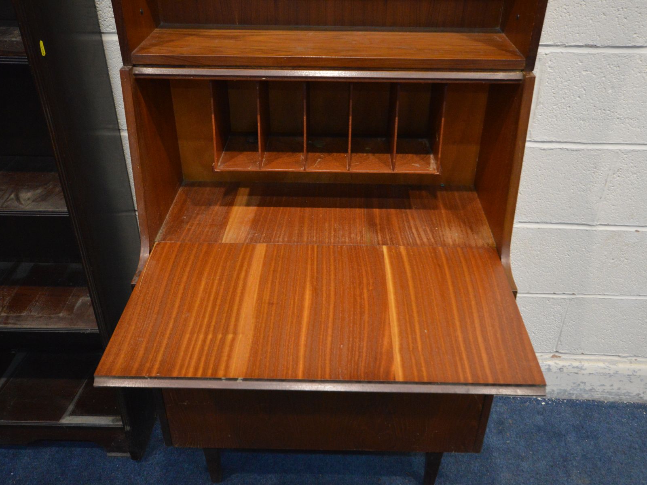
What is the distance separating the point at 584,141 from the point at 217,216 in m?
1.03

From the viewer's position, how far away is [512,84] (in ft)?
3.70

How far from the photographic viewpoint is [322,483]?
1714 mm

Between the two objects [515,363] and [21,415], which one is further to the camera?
[21,415]

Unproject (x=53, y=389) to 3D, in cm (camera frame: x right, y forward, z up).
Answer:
(-88, 180, -48)

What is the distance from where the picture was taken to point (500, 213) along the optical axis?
1203 mm

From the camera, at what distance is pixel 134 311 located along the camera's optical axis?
110 cm

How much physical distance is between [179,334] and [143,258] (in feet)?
0.79

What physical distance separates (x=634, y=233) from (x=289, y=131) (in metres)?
1.11

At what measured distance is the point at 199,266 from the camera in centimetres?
120

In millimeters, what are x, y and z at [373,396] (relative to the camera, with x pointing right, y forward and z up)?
(115, 1279, -359)

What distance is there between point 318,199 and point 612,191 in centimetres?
89

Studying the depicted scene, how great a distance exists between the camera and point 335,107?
4.53 feet

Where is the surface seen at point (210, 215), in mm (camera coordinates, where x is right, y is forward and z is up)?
(-275, 1346, 67)

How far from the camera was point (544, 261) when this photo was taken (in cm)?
176

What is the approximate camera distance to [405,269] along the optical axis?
3.91 feet

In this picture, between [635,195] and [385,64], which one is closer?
[385,64]

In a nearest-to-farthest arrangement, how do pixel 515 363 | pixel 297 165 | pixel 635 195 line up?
pixel 515 363 < pixel 297 165 < pixel 635 195

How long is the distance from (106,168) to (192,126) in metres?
0.28

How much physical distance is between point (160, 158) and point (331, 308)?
540 mm

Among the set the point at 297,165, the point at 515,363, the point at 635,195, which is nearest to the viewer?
the point at 515,363

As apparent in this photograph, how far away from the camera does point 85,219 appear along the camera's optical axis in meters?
1.37

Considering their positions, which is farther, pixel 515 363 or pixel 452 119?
pixel 452 119
